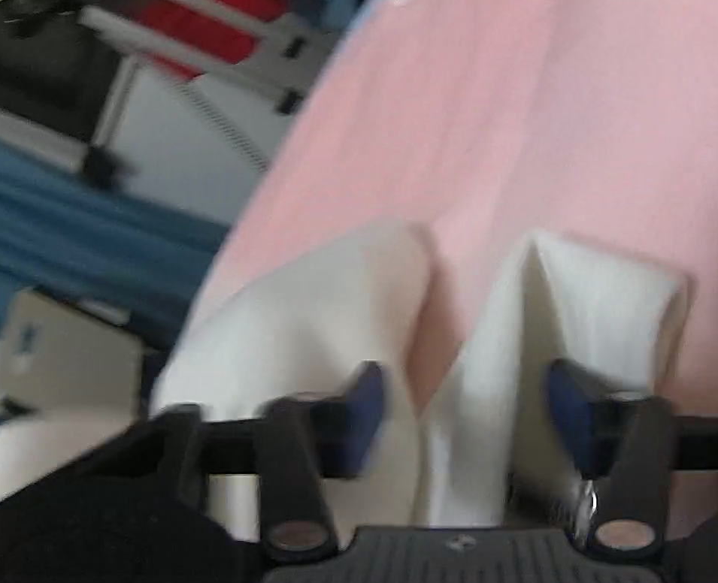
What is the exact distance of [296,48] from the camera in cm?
110.4

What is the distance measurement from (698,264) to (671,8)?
3.69 inches

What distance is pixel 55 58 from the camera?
4.788 feet

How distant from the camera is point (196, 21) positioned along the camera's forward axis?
3.411ft

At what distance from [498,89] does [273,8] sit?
1011 millimetres

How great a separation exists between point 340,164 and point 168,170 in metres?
1.500

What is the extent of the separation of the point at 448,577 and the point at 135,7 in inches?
47.22

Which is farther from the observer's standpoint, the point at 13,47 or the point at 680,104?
the point at 13,47

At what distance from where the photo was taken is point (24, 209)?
5.113 ft

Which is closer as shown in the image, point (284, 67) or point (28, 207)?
point (284, 67)

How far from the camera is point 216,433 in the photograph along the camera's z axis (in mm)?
88

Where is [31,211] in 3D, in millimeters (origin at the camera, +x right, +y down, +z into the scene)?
(-1072, -230, 1571)

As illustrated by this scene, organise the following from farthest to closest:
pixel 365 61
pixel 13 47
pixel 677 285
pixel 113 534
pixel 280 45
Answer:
pixel 13 47 → pixel 280 45 → pixel 365 61 → pixel 677 285 → pixel 113 534

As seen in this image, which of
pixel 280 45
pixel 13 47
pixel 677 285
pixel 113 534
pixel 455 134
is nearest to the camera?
pixel 113 534

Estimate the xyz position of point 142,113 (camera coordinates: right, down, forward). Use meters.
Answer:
(-0.676, -0.518, 1.548)

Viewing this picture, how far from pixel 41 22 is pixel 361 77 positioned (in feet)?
2.356

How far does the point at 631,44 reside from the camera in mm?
163

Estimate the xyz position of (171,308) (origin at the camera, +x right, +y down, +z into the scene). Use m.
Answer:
(-0.667, 0.065, 1.897)

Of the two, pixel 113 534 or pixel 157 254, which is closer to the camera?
pixel 113 534

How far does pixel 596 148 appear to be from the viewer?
16.9 cm

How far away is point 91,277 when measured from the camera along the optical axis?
5.779ft

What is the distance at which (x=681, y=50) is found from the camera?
0.144 m

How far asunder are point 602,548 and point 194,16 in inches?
47.50
